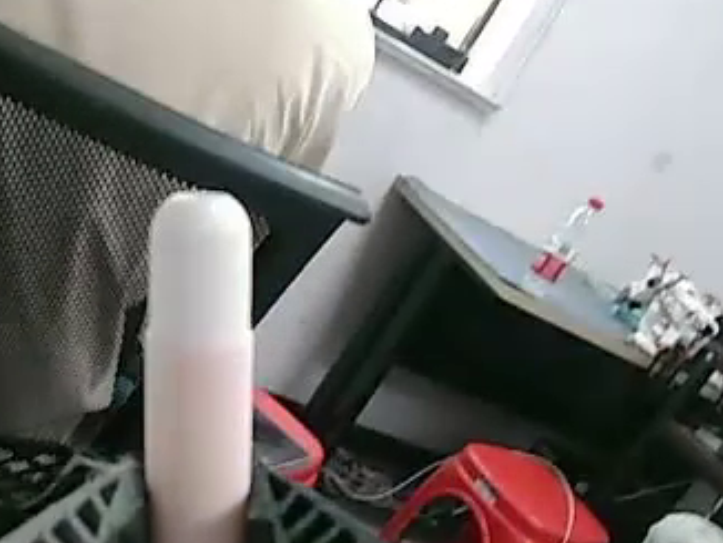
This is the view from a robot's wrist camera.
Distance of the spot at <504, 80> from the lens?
2.29 m
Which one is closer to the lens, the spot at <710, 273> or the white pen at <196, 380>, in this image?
the white pen at <196, 380>
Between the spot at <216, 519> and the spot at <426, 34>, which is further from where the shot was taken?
the spot at <426, 34>
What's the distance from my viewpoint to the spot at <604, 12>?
2.30 m
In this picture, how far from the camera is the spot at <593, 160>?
2.46 m
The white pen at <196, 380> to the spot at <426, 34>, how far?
2.14 m
